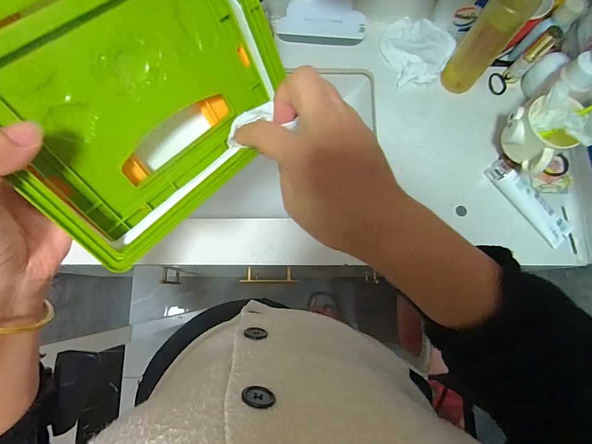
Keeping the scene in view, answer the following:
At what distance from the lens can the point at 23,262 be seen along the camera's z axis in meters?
0.182

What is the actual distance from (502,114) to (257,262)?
0.530 metres

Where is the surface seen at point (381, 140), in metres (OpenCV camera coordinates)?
(0.161, -0.154, 0.638)

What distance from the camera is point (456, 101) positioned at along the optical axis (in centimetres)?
65.6

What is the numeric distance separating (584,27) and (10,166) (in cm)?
80.7

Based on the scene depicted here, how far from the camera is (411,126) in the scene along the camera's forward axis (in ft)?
2.110

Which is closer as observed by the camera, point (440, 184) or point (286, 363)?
point (286, 363)

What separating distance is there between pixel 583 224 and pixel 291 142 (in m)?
0.622

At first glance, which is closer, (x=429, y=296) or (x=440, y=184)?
(x=429, y=296)

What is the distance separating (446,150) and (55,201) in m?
0.626

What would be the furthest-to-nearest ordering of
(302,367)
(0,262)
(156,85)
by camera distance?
1. (302,367)
2. (156,85)
3. (0,262)

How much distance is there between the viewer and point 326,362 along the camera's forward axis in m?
0.266

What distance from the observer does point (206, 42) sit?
22.2 cm

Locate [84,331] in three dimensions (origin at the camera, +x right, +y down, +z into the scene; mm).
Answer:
(-649, 337, 1029)

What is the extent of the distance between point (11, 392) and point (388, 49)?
2.358 ft

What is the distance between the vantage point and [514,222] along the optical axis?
1.891 ft

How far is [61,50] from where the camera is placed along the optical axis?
17.4 cm

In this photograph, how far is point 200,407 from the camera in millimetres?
204

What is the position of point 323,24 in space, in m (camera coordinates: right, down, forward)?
(0.052, -0.375, 0.639)

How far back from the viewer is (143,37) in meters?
0.197

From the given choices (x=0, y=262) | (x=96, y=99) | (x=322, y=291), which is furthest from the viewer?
(x=322, y=291)

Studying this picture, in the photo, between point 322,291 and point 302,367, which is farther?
point 322,291

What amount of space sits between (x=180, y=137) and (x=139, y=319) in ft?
4.303
